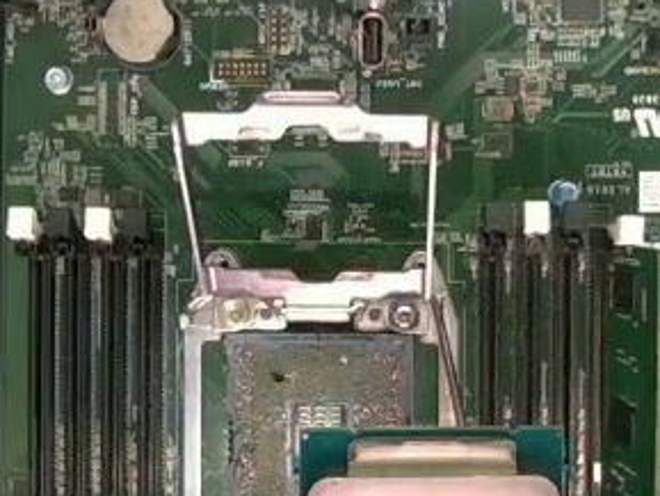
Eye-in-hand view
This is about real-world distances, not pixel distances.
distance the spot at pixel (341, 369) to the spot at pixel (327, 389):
0.7 cm.
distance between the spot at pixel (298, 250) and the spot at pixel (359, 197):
2.2 cm.
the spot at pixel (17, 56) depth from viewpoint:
25.7 cm.
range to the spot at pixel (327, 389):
25.2 cm.
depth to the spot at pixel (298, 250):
25.4 cm.
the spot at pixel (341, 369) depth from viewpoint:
25.1 cm.
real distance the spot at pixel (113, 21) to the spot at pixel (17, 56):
3.1 cm.
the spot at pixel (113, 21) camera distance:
24.8 cm.
